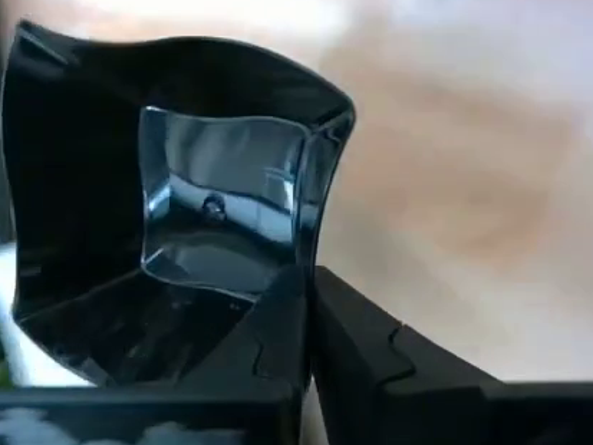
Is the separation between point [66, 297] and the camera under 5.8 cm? no
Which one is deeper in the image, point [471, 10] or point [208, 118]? point [208, 118]
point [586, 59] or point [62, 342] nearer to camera point [586, 59]
